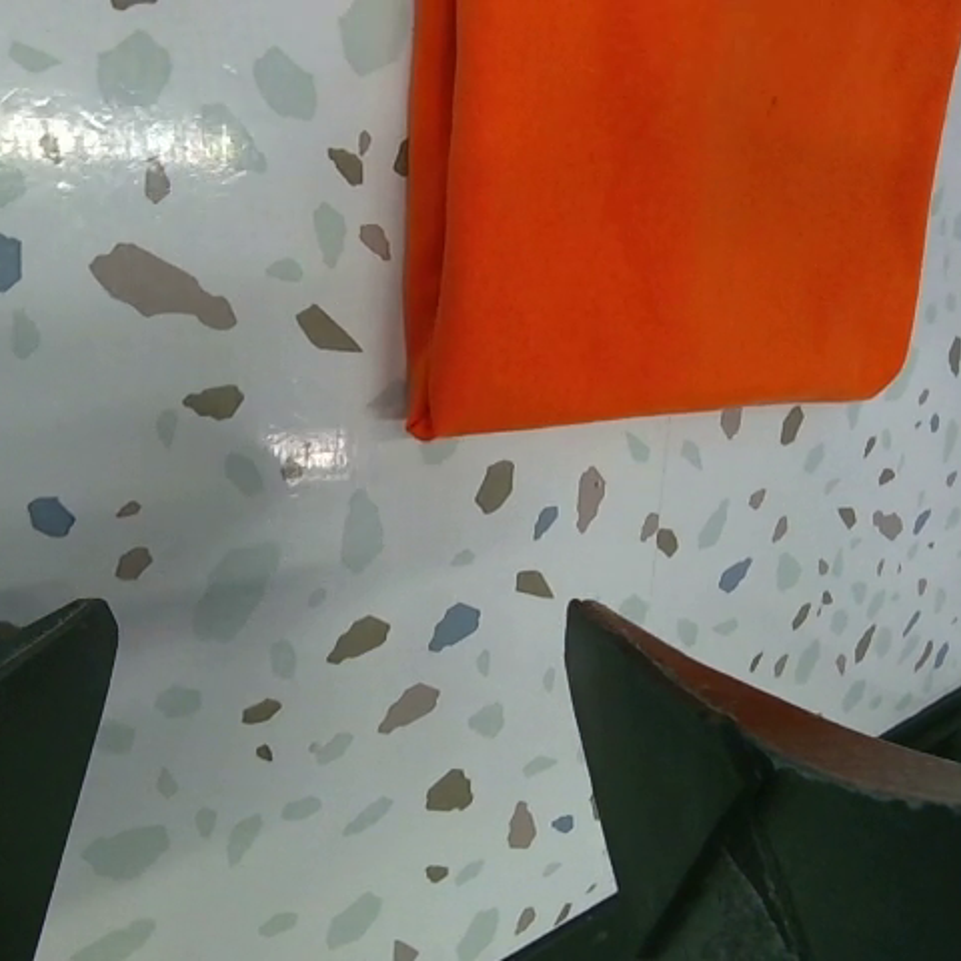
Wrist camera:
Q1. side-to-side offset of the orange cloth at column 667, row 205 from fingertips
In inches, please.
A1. 3.4 inches to the right

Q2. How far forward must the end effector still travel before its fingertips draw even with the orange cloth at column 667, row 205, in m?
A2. around 0.112 meters

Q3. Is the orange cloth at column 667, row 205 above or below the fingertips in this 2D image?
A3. above

